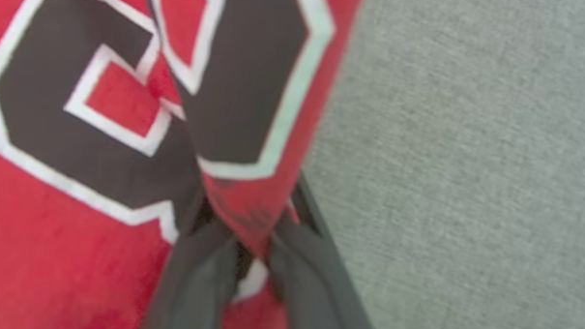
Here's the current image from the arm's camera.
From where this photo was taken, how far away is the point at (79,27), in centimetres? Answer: About 13 centimetres
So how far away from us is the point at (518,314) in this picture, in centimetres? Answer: About 17 centimetres
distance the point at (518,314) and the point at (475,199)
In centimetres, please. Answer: About 4 centimetres
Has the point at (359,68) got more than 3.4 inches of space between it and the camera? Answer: Yes
